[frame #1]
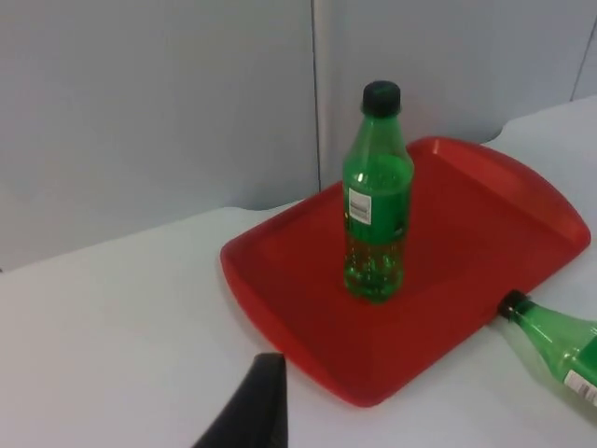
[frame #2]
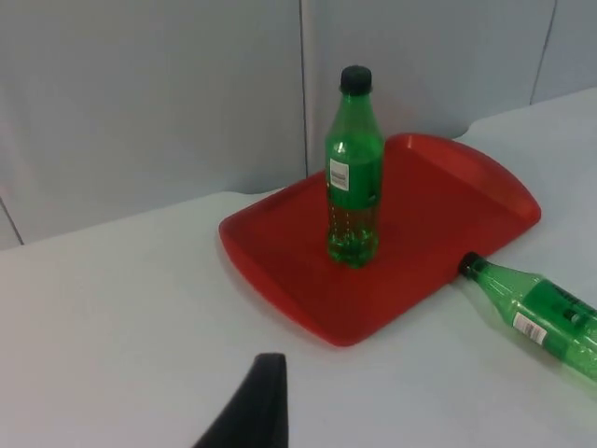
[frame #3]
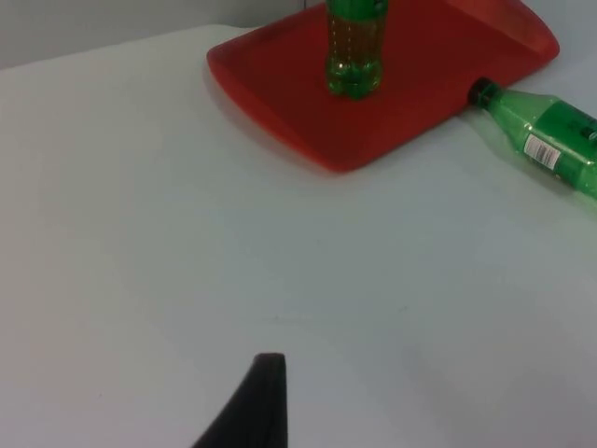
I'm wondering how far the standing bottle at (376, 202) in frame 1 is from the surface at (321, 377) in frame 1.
Close to 16.9 cm.
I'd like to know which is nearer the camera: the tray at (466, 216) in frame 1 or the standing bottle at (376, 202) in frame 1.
The standing bottle is closer.
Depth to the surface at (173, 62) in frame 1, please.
Approximately 56.7 cm.
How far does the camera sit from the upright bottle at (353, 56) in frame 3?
It's 59.9 cm away.
